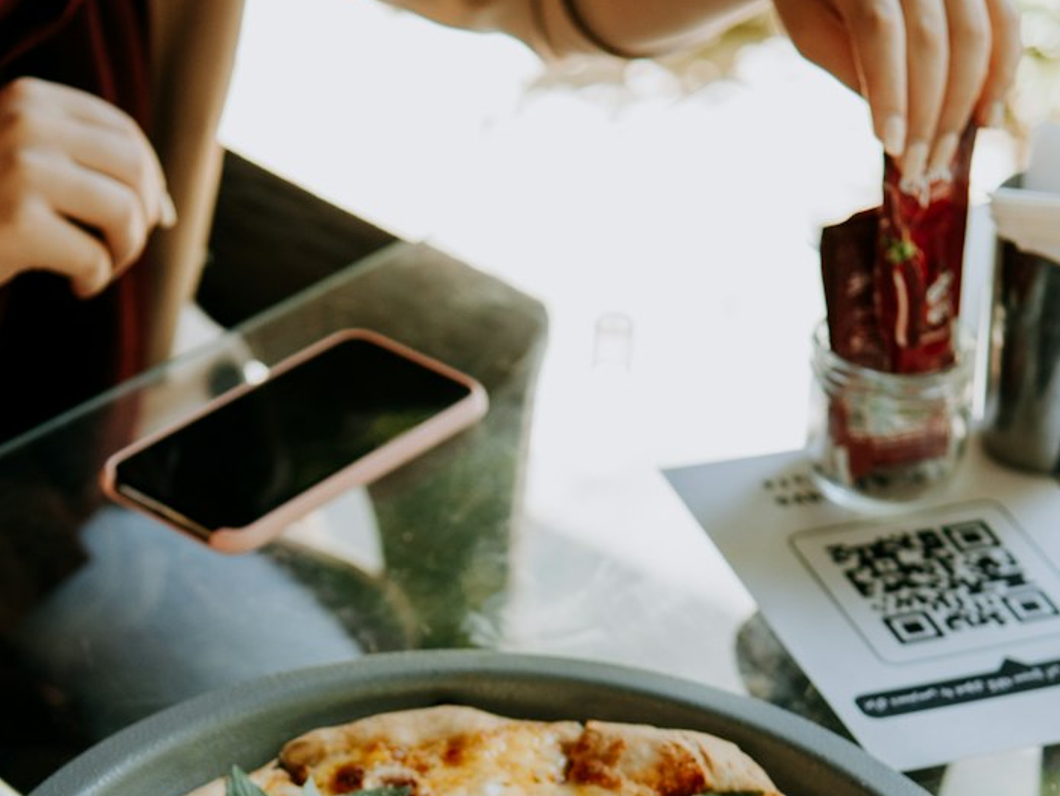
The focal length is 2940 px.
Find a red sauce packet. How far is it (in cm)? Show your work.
Pixel: (899, 274)
Opposite edges: (869, 368), (969, 125)
Apparent size = √((969 - 869)² + (368 - 125)²) = 263 px
Real size ≈ 9.5 cm
Depth = focal length · real size / apparent size = 2940 · 9.5 / 263 = 106.2 cm
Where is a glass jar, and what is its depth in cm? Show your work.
Pixel: (886, 426)
Opposite edges: (810, 435), (971, 418)
Apparent size = √((971 - 810)² + (435 - 418)²) = 162 px
Real size ≈ 6.0 cm
Depth = focal length · real size / apparent size = 2940 · 6.0 / 162 = 108.9 cm
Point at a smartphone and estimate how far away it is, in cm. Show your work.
Pixel: (293, 441)
Opposite edges: (122, 502), (468, 375)
Apparent size = √((468 - 122)² + (502 - 375)²) = 369 px
Real size ≈ 14.0 cm
Depth = focal length · real size / apparent size = 2940 · 14.0 / 369 = 111.5 cm
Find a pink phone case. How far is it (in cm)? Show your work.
Pixel: (331, 482)
Opposite edges: (126, 505), (479, 388)
Apparent size = √((479 - 126)² + (505 - 388)²) = 372 px
Real size ≈ 14.0 cm
Depth = focal length · real size / apparent size = 2940 · 14.0 / 372 = 110.6 cm
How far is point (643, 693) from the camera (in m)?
0.966
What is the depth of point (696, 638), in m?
1.034
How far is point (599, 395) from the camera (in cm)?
117.4
